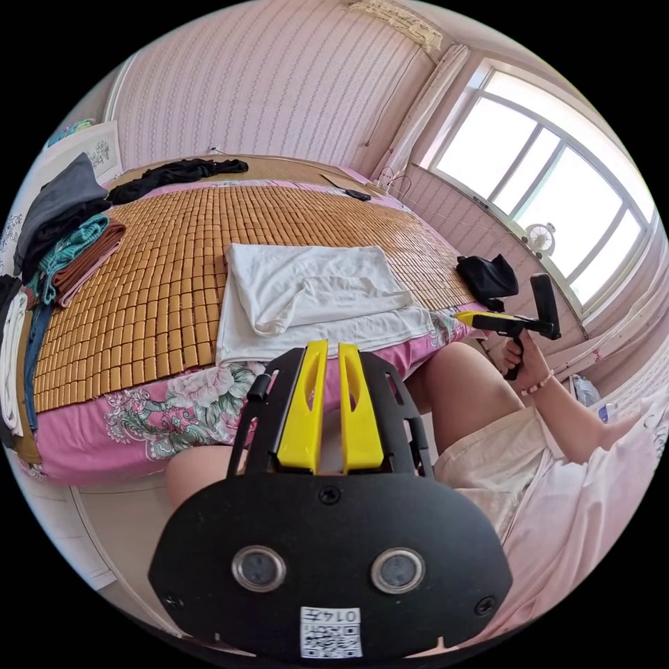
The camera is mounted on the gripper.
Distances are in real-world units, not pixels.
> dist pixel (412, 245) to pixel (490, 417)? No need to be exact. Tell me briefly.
About 32 in, straight-line.
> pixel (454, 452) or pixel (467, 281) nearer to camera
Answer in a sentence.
Pixel (454, 452) is in front.
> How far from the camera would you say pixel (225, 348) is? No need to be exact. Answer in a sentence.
Pixel (225, 348) sits about 11 in away.
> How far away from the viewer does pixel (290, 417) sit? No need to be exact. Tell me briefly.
Around 3 in.
